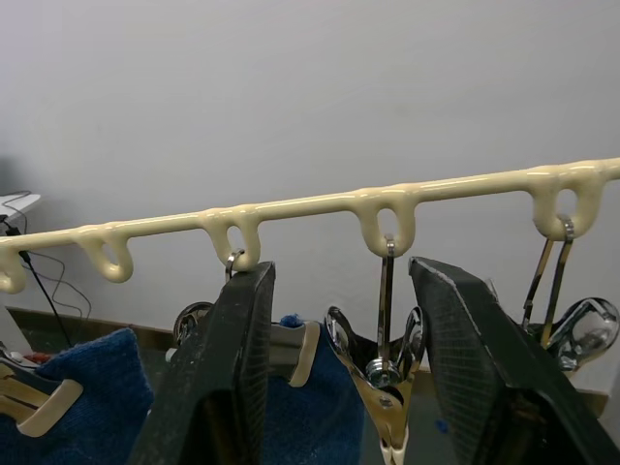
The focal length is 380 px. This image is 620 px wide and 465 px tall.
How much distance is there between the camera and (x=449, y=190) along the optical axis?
101 mm

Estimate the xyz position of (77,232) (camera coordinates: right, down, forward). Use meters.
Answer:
(-0.072, 0.001, 0.116)

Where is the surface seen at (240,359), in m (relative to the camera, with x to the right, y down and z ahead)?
(-0.012, 0.022, 0.064)

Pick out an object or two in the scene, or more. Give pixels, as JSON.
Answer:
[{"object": "empty metal clip", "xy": [383, 383]}]

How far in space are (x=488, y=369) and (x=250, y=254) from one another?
0.212ft

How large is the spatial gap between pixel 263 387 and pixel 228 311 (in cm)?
2.1

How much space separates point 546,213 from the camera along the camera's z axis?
111 millimetres

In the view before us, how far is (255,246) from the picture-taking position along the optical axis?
106 mm

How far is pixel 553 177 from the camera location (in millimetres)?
96

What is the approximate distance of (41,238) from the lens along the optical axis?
0.129 m

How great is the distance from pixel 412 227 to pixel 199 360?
2.61 inches

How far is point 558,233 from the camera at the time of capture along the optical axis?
11.3 cm

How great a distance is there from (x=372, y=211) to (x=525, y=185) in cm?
4.0

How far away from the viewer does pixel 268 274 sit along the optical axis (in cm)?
9.3

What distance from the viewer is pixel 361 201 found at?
10.4 centimetres
